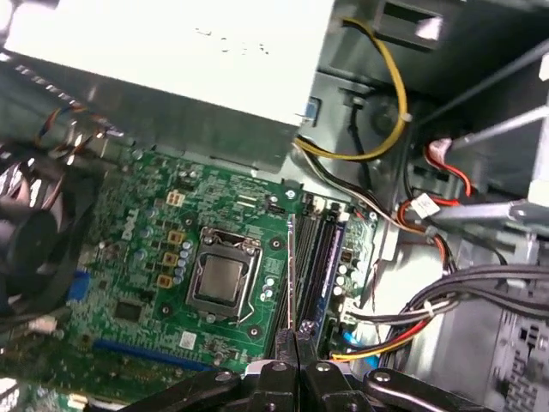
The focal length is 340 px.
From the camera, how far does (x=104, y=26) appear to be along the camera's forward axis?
0.14m

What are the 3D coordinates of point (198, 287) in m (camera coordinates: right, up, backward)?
(-0.061, -0.063, -0.277)

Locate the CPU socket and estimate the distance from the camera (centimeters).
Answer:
(220, 279), 27.7 centimeters

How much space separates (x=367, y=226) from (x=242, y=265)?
111mm

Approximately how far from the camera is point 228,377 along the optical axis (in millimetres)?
106

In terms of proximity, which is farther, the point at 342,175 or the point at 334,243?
the point at 342,175

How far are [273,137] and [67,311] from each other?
0.23m

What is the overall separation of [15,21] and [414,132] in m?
0.28

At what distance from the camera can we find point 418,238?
0.31 meters

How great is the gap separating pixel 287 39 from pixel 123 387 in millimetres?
230

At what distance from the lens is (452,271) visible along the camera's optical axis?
255mm

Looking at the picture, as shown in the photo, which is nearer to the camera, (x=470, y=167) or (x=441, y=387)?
(x=470, y=167)

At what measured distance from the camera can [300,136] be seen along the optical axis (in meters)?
0.28

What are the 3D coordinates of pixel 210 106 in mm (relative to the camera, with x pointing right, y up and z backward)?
(-28, 46, -150)

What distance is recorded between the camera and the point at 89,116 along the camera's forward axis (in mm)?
231

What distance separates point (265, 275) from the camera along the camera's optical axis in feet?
0.94

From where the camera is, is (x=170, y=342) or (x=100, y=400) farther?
(x=170, y=342)

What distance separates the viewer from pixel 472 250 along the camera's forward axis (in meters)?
0.25
